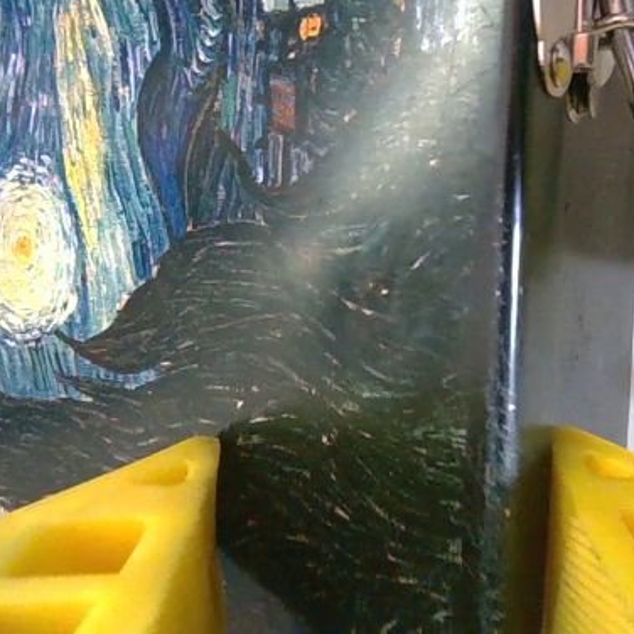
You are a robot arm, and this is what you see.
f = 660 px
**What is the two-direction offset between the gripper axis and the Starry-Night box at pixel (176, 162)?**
You'd move 30 mm left and 40 mm up.

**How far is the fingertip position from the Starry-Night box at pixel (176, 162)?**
53 mm, roughly.

